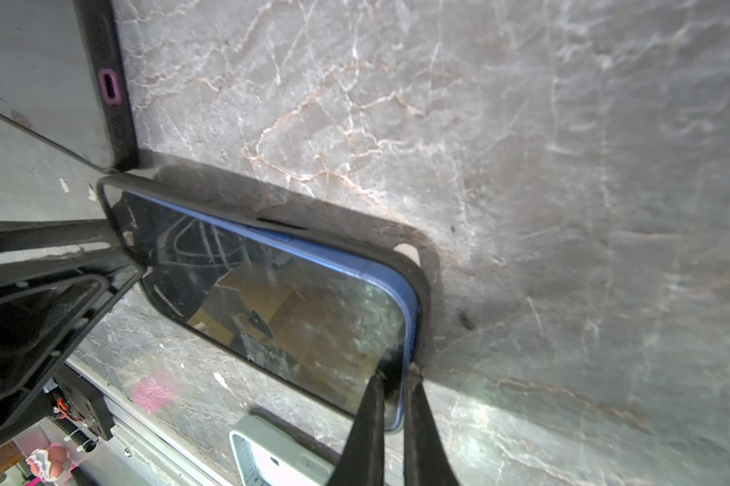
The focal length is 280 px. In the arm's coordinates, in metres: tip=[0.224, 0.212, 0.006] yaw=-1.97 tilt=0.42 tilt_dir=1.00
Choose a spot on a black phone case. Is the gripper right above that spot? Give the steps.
Black phone case: at (129, 183)
Going straight down, the gripper lands at: (401, 365)
Gap right in the picture ~ -0.116 m
Gap up in the picture ~ 0.056 m
Picture right, in the arm's axes = (cos(yaw), sin(yaw)) = (cos(-1.97), sin(-1.97)) = (-0.389, -0.921)
Picture up, in the arm's axes = (-sin(yaw), cos(yaw)) = (0.921, -0.389)
Move = gap right * picture right + gap up * picture up = -0.116 * (-0.389, -0.921) + 0.056 * (0.921, -0.389) = (0.097, 0.085) m
Goal = tip + move = (0.224, 0.212) + (0.097, 0.085) = (0.321, 0.297) m
Distance to move = sqrt(0.097**2 + 0.085**2) = 0.129 m
Lined up (within 0.02 m)? 0.129 >= 0.02, so no
